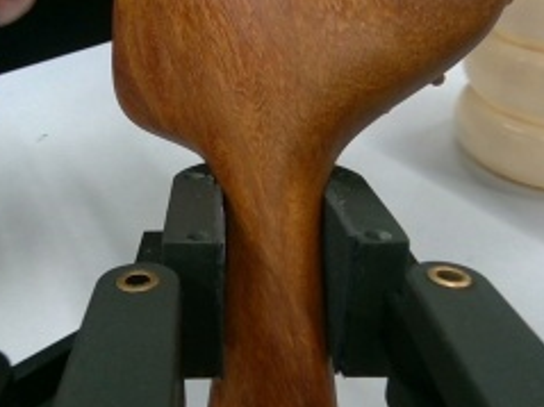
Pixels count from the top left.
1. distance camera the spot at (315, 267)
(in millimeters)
80 millimeters
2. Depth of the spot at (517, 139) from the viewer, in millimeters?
237 millimeters
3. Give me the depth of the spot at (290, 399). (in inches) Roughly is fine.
3 inches
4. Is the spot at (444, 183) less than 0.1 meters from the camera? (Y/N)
N
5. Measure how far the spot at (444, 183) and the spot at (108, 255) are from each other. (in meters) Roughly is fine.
0.17 meters
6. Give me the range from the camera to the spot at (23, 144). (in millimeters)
328 millimeters
